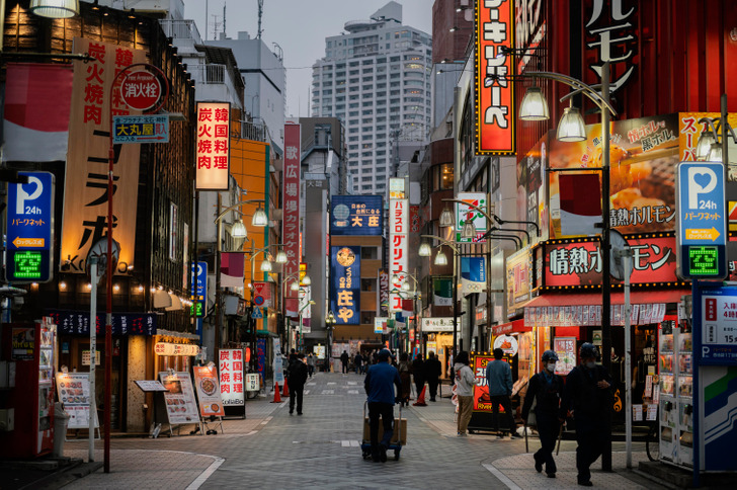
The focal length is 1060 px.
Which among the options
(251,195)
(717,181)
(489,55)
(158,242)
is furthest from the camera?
(251,195)

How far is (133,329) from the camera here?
2466 centimetres

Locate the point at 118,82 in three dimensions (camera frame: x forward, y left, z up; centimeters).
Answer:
(2417, 571, 372)

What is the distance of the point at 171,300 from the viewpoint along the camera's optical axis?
90.7ft

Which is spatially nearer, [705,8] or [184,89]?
[705,8]

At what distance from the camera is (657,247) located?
24.1 meters

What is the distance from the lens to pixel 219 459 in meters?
17.9

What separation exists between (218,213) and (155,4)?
57.4ft

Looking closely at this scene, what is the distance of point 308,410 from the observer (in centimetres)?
3381

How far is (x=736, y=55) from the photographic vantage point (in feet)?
81.5

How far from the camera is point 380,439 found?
18.0 m

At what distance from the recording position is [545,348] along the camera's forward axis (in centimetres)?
2961

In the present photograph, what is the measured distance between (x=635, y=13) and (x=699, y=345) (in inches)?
582

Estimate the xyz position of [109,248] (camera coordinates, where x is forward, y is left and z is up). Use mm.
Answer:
(16391, 4017, -55)

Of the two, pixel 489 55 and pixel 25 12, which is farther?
pixel 489 55

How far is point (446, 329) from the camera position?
61844mm

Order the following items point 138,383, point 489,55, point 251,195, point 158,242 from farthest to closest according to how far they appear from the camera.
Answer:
point 251,195, point 489,55, point 158,242, point 138,383

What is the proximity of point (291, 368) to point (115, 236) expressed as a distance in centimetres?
846

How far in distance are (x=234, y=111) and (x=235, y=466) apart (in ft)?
158

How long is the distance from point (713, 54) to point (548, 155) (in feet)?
15.5

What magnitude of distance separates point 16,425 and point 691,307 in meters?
10.1

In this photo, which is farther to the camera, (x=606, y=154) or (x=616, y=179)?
(x=616, y=179)

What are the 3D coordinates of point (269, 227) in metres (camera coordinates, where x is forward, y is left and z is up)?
(73.75, 6.90, 1.24)
